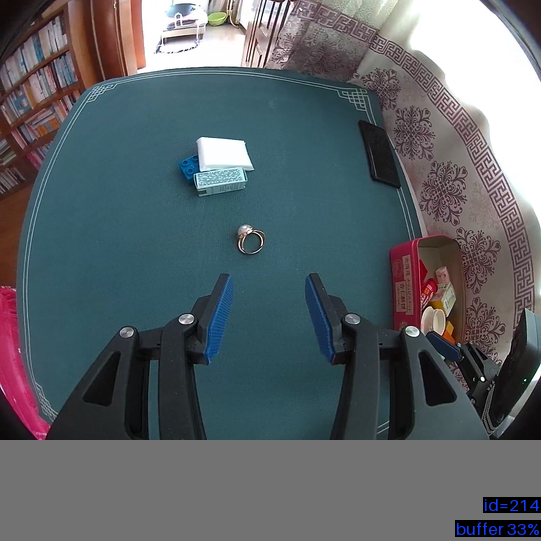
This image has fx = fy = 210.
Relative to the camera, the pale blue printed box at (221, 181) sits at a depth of 25.2 centimeters.
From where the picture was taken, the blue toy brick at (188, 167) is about 25.5 centimeters away.
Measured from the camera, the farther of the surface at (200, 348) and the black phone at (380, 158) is the black phone at (380, 158).
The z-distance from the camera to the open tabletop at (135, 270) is 21.6 centimeters.
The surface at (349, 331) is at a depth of 7.2 centimeters.
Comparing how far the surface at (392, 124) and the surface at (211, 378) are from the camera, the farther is the surface at (392, 124).
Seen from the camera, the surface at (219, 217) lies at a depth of 26.2 centimeters.
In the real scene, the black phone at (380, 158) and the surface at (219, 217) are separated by 32.9 centimeters, point to point.
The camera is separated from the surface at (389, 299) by 27.3 centimeters.
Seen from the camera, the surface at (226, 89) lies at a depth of 34.9 centimeters.
